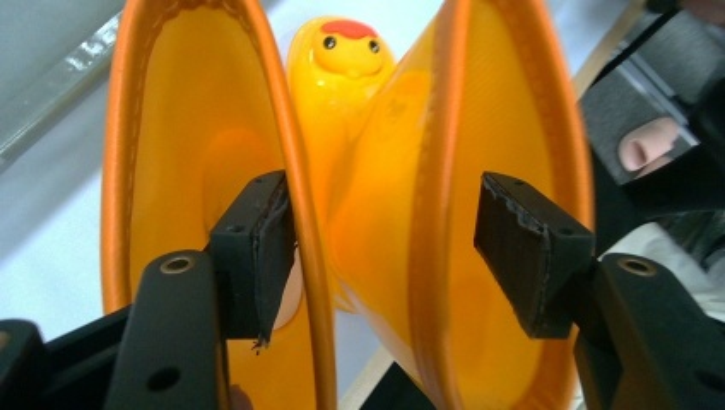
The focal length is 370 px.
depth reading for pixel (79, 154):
24.2 centimetres
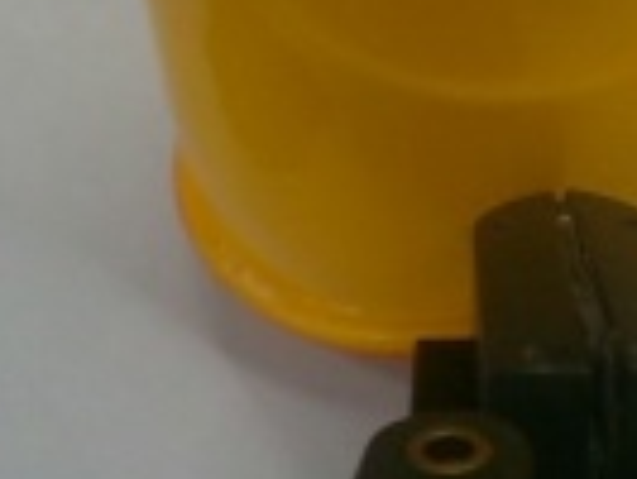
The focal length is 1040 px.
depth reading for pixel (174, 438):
13.8 centimetres
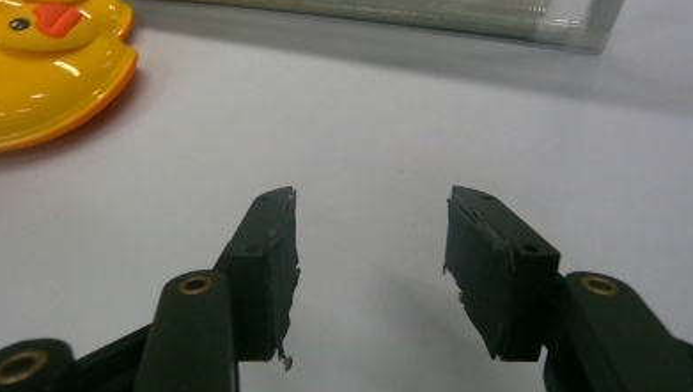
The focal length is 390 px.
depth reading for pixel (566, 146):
16.0 centimetres
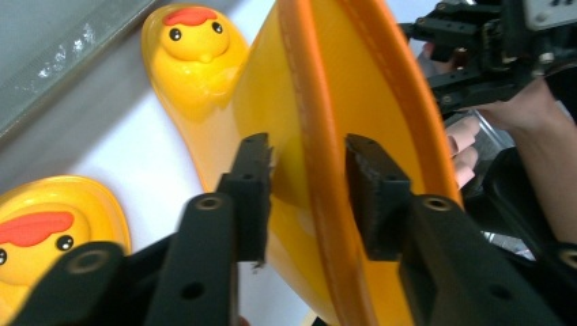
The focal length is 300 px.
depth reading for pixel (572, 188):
32.2 centimetres
